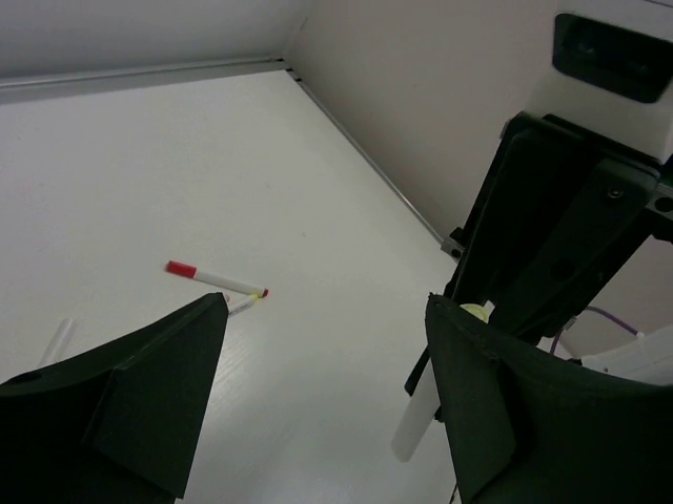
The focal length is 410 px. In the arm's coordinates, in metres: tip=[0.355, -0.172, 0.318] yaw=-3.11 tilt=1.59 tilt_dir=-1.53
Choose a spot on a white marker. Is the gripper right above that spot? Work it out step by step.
White marker: at (174, 267)
Where the gripper would land: (146, 482)
Error right in the image ≈ -0.034 m, ignoring height (the point only appears right of the landing spot because of the viewpoint)
Error up in the image ≈ 0.211 m
Image right, in the arm's axes = (cos(yaw), sin(yaw)) = (cos(-3.11), sin(-3.11)) = (-1.000, -0.032)
Image up, in the arm's axes = (-sin(yaw), cos(yaw)) = (0.032, -1.000)
Move = error right × image right + error up × image up = -0.034 × (-1.000, -0.032) + 0.211 × (0.032, -1.000) = (0.041, -0.210) m
Target = tip + move = (0.355, -0.172) + (0.041, -0.210) = (0.396, -0.382) m
Distance to move = √(0.041² + (-0.210)²) = 0.214 m
Lined up (within 0.02 m)? 0.214 ≥ 0.02, so no
